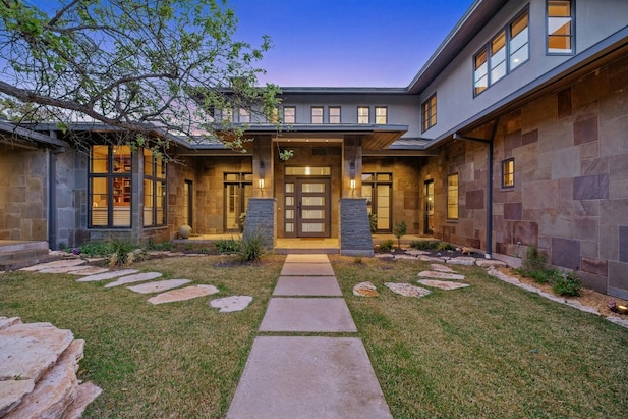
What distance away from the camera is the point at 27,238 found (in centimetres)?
692

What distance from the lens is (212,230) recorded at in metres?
10.6

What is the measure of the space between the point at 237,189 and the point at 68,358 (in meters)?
8.98

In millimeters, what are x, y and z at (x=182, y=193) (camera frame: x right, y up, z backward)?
(-4620, 571, -9758)

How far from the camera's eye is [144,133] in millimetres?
3207

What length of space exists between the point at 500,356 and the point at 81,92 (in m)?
5.12

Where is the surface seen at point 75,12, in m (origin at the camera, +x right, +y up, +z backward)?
(-2.52, 2.08, -2.93)

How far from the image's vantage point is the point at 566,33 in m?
5.77

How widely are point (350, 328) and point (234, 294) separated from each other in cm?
184

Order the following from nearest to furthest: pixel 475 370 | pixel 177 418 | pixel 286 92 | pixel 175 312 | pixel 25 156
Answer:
pixel 177 418, pixel 475 370, pixel 175 312, pixel 25 156, pixel 286 92

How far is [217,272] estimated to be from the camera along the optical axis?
5149mm

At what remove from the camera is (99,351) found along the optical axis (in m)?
2.36

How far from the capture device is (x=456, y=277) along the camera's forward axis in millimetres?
4994

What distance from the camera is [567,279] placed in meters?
4.27

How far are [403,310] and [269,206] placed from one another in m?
4.91

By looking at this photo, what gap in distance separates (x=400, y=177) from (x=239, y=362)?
9.66 m

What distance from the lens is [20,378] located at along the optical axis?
162 cm

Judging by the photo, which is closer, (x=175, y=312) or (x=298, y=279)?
(x=175, y=312)

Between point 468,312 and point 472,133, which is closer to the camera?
point 468,312

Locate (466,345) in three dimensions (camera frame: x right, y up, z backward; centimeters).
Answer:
(140, -124, -258)

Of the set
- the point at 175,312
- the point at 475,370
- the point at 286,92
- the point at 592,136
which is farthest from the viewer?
the point at 286,92

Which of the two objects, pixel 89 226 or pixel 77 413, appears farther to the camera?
pixel 89 226

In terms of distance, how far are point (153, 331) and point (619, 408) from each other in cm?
366
